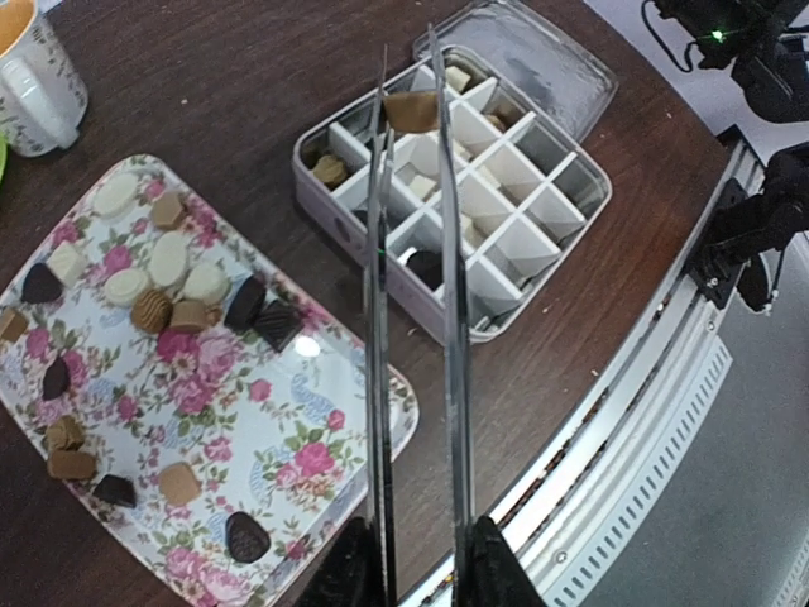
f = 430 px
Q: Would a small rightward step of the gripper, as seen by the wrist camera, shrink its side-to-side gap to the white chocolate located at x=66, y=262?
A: no
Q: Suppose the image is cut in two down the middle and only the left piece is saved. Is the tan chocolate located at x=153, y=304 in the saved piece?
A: yes
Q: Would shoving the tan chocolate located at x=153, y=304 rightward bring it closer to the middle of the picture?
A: yes
